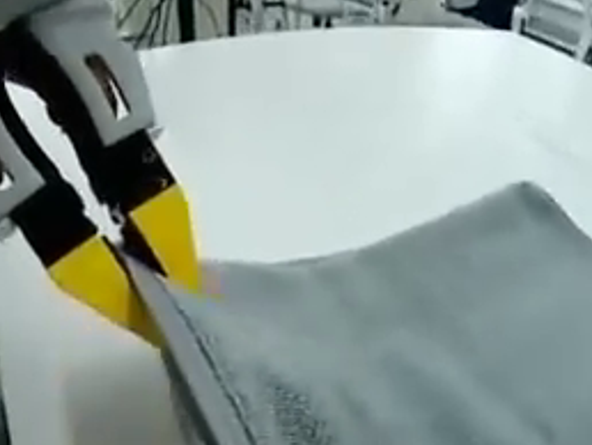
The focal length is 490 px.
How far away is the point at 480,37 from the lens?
3.216 ft

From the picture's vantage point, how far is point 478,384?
0.226 metres

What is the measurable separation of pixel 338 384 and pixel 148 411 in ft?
0.306

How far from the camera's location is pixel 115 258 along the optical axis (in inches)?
6.09

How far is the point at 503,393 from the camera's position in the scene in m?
0.222

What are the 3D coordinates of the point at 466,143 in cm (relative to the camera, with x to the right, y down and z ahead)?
(17.9, -8.6, 48.3)

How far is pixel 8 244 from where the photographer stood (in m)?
0.313

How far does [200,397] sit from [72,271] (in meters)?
0.059

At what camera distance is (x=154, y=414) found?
212mm

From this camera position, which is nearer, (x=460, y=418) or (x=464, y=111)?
(x=460, y=418)

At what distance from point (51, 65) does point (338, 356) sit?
18.6cm

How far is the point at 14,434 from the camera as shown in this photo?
192mm

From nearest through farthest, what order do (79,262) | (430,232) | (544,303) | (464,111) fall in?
1. (79,262)
2. (544,303)
3. (430,232)
4. (464,111)

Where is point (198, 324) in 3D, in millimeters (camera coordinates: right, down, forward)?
(-30, 32, 147)

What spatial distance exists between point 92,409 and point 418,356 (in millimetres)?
169

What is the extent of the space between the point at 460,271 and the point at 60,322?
24.9cm

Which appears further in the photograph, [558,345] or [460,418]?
[558,345]

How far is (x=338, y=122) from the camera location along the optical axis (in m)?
0.496

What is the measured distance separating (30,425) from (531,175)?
0.461 m

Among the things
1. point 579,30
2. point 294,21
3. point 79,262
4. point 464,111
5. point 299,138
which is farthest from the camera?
point 294,21

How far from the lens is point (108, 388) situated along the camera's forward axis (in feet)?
0.725

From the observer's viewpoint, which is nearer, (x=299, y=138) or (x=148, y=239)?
(x=148, y=239)

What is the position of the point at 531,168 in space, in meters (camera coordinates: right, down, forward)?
(0.239, -0.061, 0.451)
